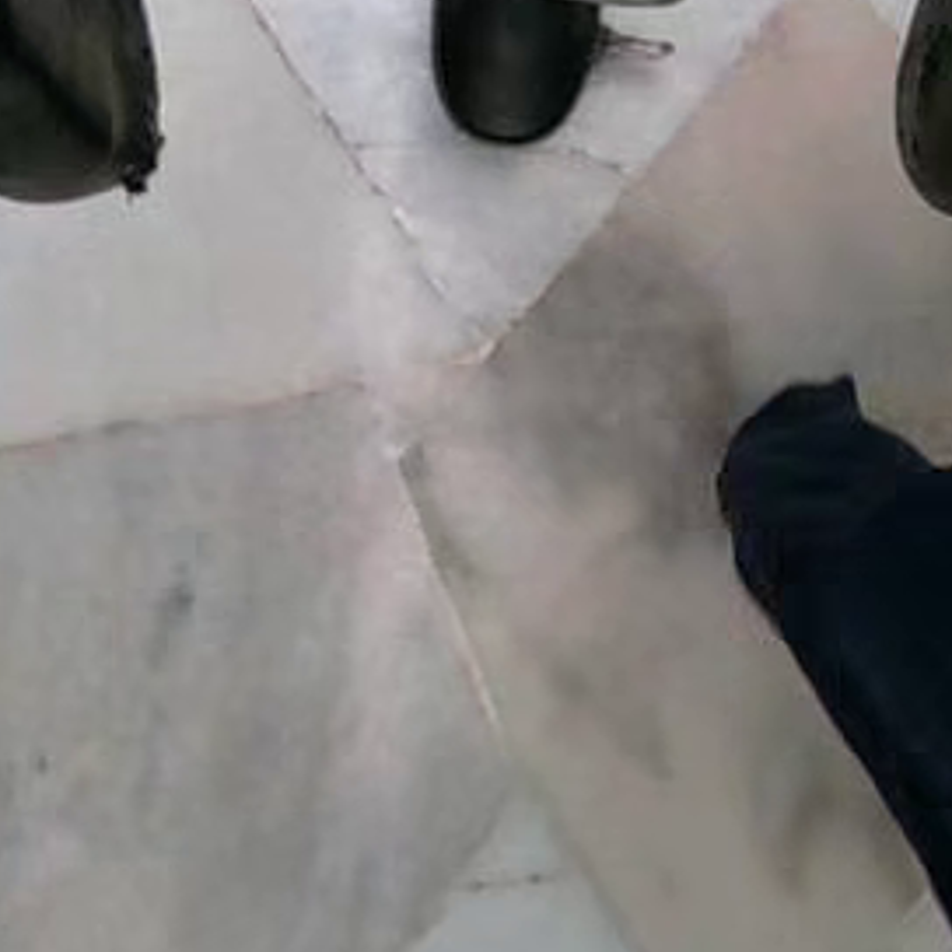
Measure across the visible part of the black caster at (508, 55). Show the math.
Real size ≈ 6.8 cm
Edge pixels: (436, 17), (578, 93)
Apparent size = √((578 − 436)² + (93 − 17)²) = 161 px
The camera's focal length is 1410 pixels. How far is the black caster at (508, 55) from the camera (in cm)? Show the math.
Distance = focal length × real size ÷ apparent size = 1410 × 6.8 ÷ 161 = 59.6 cm
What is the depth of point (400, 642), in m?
0.61
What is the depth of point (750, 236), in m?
0.62
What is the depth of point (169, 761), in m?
0.61
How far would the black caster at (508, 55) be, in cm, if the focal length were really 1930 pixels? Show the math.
Distance = focal length × real size ÷ apparent size = 1930 × 6.8 ÷ 161 = 81.5 cm
